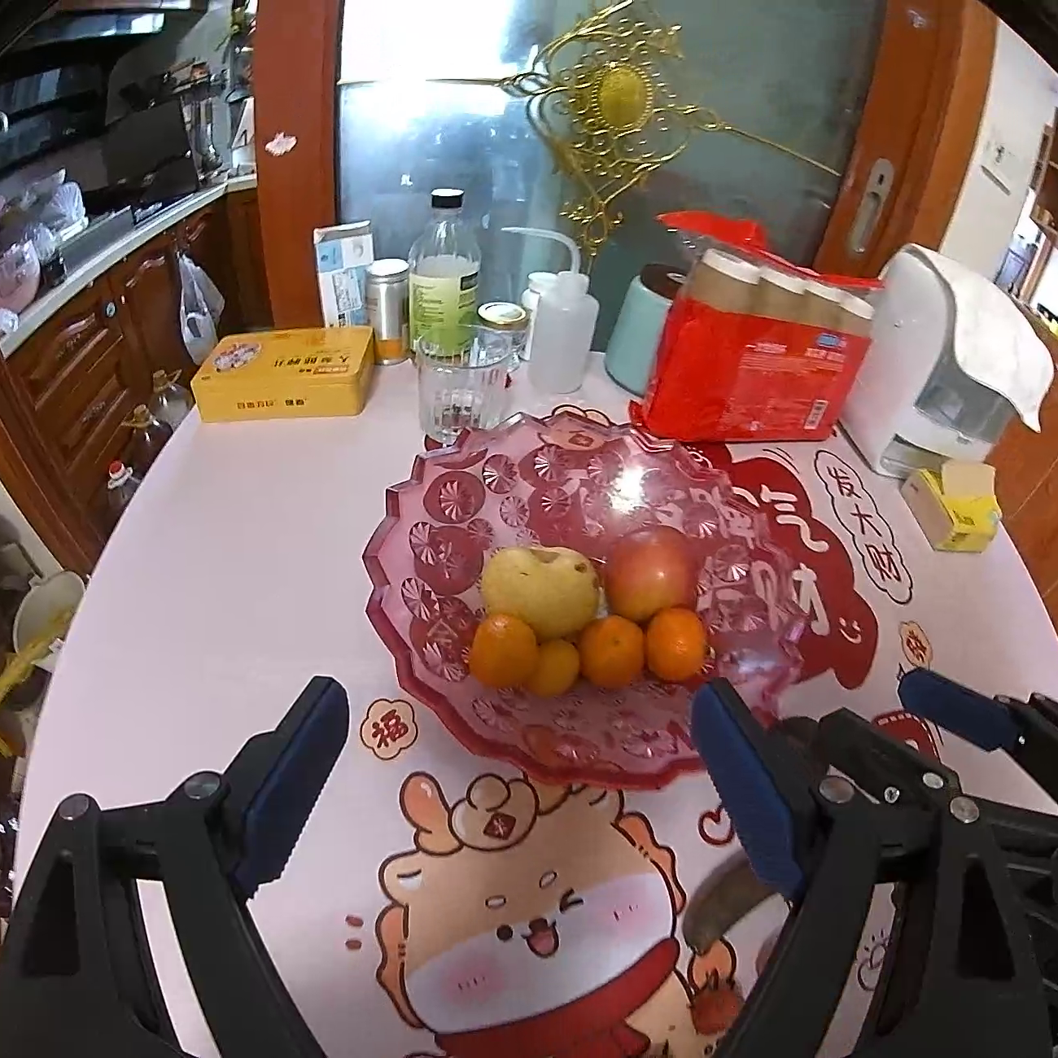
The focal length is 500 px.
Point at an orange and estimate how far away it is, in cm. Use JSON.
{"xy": [614, 640], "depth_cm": 29.4}
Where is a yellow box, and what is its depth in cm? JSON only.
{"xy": [274, 373], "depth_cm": 41.8}
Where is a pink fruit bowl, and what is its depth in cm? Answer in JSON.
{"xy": [564, 479], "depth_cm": 38.3}
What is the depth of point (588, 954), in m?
0.209
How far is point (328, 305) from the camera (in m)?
0.490
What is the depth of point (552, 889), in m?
0.234
